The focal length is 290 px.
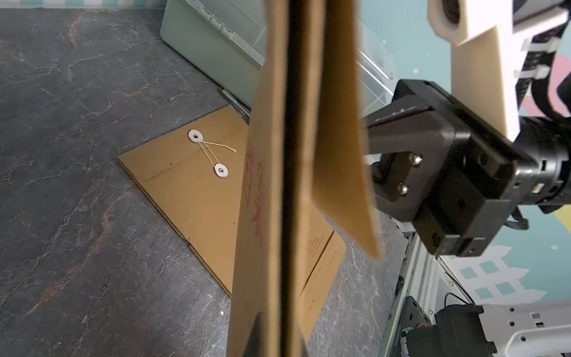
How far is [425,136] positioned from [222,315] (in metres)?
0.311

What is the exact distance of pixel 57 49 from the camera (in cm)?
38.2

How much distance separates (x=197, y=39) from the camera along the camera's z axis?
0.489 metres

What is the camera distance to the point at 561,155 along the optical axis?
181mm

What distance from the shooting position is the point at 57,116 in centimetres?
34.4

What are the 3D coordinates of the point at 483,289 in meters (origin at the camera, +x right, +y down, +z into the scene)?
(0.492, 0.258, 0.762)

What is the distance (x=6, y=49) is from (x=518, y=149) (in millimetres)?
515

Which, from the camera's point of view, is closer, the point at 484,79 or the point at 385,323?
the point at 484,79

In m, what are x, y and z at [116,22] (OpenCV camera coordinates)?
(-0.285, -0.246, 0.468)

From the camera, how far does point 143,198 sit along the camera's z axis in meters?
0.367

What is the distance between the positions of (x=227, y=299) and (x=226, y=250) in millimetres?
59

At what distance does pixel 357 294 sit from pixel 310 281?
0.112 m

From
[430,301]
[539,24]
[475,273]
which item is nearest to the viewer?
[539,24]

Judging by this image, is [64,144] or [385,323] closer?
[64,144]

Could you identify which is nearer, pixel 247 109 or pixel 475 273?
pixel 247 109

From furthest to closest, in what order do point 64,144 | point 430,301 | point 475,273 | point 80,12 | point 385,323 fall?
point 475,273
point 430,301
point 385,323
point 80,12
point 64,144

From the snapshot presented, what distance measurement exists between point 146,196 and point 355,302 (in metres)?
0.377

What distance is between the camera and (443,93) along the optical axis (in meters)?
0.197

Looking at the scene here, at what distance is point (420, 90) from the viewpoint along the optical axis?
196 millimetres

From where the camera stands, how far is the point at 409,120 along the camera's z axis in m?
0.172

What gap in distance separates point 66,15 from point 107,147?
219 millimetres

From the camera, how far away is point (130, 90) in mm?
427

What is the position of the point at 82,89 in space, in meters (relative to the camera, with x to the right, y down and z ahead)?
(-0.275, -0.113, 0.381)
